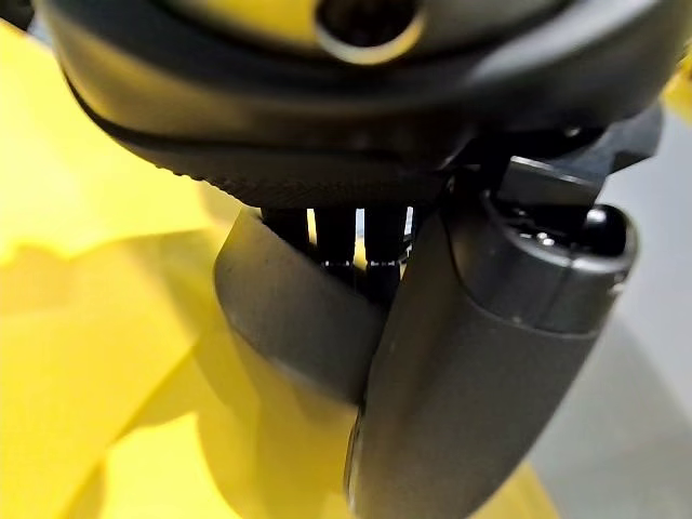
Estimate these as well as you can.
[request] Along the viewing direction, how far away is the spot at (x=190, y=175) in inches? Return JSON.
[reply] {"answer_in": 2.5}
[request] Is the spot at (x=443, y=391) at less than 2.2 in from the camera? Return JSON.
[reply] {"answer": false}
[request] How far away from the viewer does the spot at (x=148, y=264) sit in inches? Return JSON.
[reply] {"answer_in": 5.5}
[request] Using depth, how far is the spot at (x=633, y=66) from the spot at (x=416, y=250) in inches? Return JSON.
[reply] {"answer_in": 1.9}
